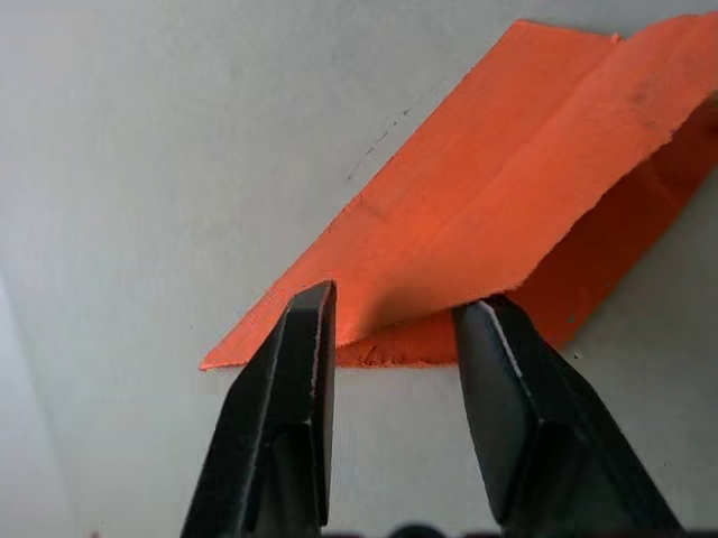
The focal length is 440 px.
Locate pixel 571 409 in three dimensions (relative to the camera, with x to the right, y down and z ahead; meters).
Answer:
(0.030, 0.020, 0.061)

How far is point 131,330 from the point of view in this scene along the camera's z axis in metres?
0.147

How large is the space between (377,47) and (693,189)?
9.9 cm

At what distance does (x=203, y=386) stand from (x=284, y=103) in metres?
0.096

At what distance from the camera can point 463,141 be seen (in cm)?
12.7

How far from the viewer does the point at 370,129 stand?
13.9cm

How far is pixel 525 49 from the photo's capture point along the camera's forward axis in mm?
129

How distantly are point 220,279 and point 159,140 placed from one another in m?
0.065

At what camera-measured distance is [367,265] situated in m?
0.123

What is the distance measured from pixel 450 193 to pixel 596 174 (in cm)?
4.0

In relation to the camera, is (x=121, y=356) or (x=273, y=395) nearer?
(x=273, y=395)

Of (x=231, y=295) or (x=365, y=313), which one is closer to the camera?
(x=365, y=313)

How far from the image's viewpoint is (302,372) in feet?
0.215

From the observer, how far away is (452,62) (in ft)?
0.441

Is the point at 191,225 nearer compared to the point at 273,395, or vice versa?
the point at 273,395

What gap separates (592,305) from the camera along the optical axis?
10.1cm

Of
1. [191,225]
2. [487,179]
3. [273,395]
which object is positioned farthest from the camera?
[191,225]

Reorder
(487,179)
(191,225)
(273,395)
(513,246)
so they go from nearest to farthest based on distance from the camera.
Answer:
(273,395), (513,246), (487,179), (191,225)

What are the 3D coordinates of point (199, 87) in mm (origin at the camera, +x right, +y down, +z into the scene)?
(-61, -68, 167)

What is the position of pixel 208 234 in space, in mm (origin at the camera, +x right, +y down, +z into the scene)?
(-51, -11, 149)

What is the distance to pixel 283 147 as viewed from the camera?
0.148m

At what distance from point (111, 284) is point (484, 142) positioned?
13.3 cm

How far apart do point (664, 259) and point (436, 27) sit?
95mm
